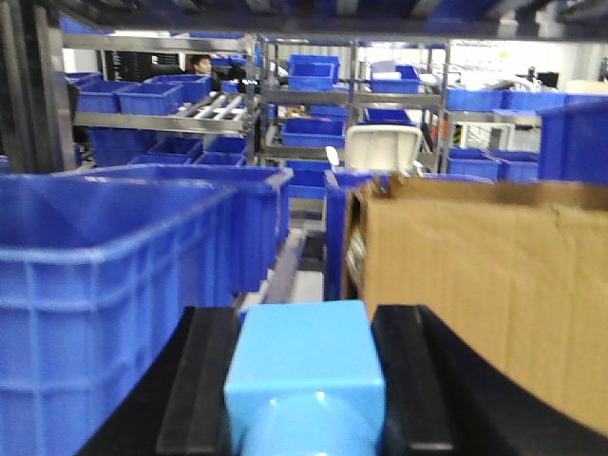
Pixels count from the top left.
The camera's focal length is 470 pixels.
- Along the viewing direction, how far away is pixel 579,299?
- roughly 34.0 cm
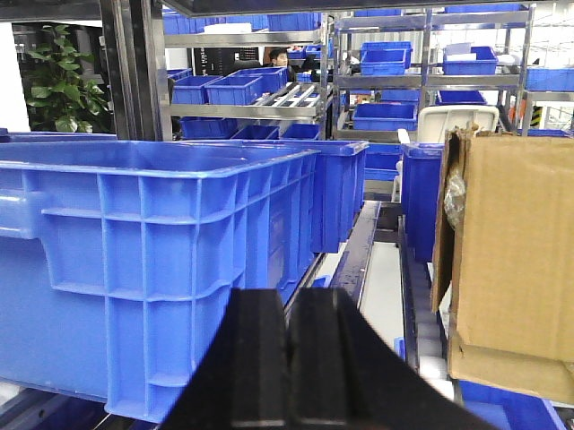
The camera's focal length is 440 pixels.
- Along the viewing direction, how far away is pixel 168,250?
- roughly 26.6 cm
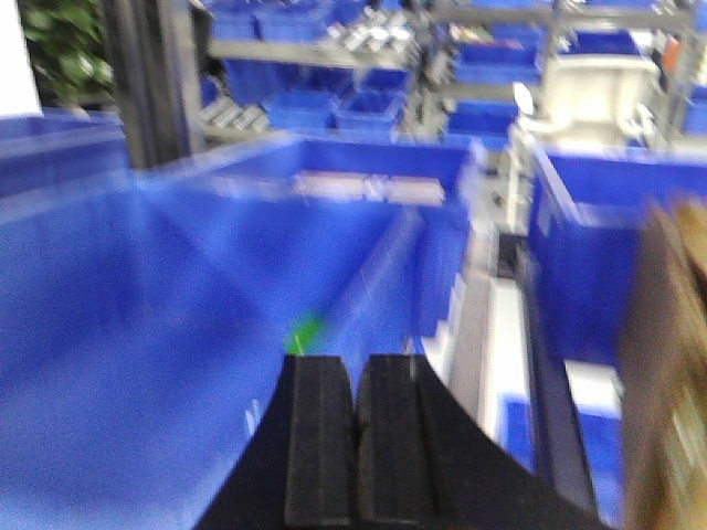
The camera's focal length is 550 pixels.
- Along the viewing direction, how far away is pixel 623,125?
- roughly 209.7 cm
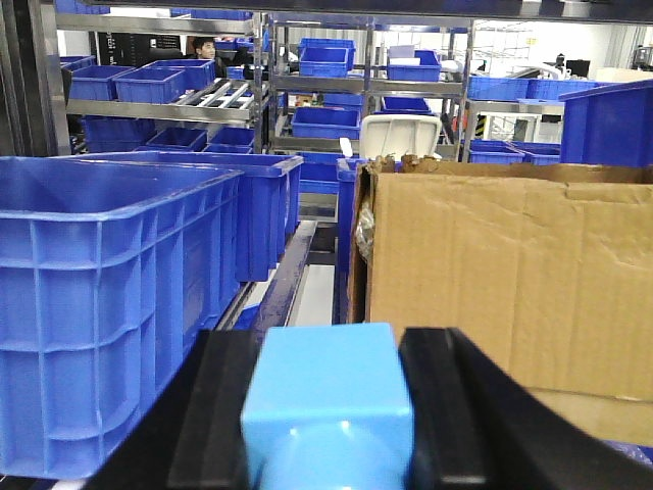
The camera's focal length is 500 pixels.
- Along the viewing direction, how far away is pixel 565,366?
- roughly 37.6 cm
